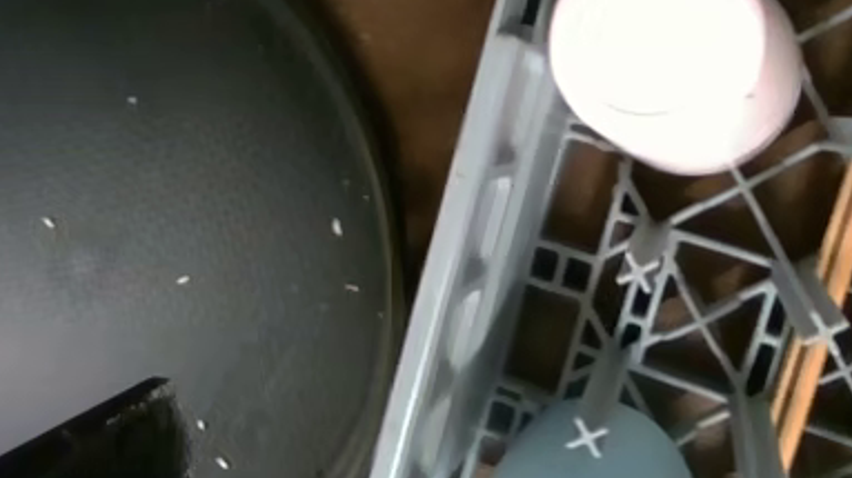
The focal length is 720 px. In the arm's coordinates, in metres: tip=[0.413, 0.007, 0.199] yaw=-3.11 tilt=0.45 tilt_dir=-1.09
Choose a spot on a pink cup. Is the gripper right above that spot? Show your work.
Pink cup: pixel (675, 54)
Going straight down, the gripper lands at: (628, 238)
Offset right in the picture ≈ 0.017 m
Offset up in the picture ≈ 0.058 m
Picture right, in the arm's axes = (cos(yaw), sin(yaw)) = (cos(-3.11), sin(-3.11)) = (-1.000, -0.032)
Picture up, in the arm's axes = (-sin(yaw), cos(yaw)) = (0.032, -1.000)
Move = offset right × picture right + offset up × picture up = 0.017 × (-1.000, -0.032) + 0.058 × (0.032, -1.000) = (-0.015, -0.059) m
New position = tip + move = (0.413, 0.007) + (-0.015, -0.059) = (0.398, -0.052) m
Distance to move = √((-0.015)² + (-0.059)²) = 0.061 m
Lined up (within 0.02 m)? 0.061 ≥ 0.02, so no
